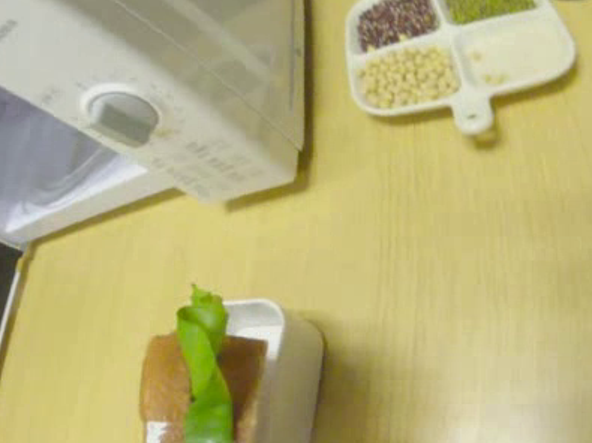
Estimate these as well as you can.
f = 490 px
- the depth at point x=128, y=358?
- Depth: 347 millimeters.
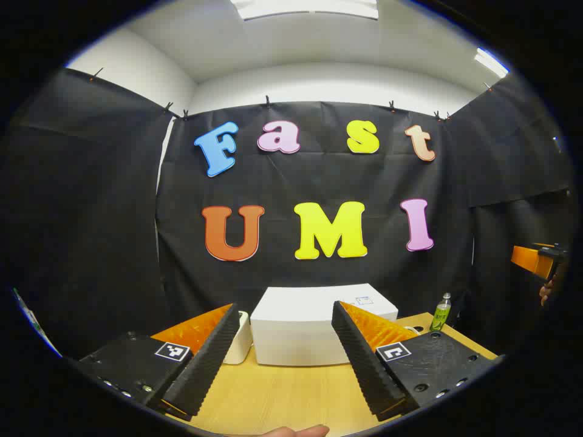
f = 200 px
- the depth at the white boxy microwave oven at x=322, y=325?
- Depth: 398 millimeters.
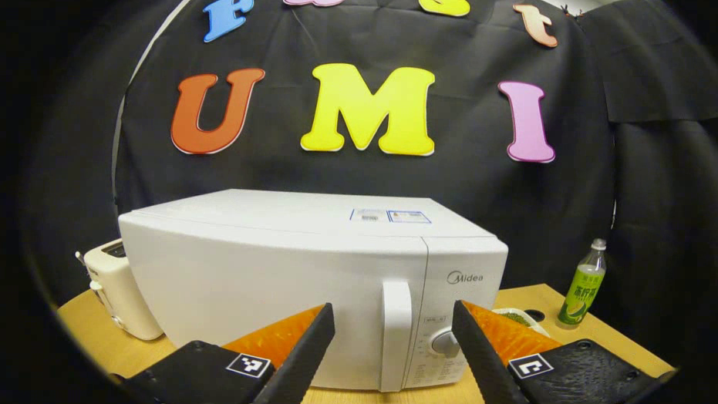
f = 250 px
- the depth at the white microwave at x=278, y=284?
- Depth: 175 millimeters.
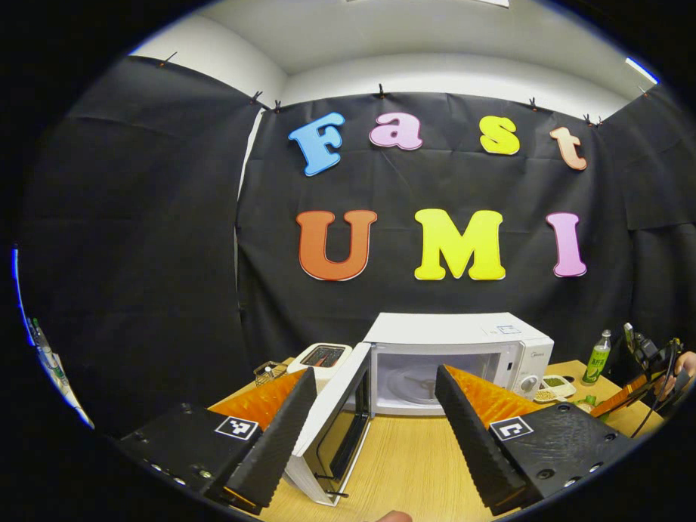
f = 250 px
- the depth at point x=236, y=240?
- Depth: 930 millimeters.
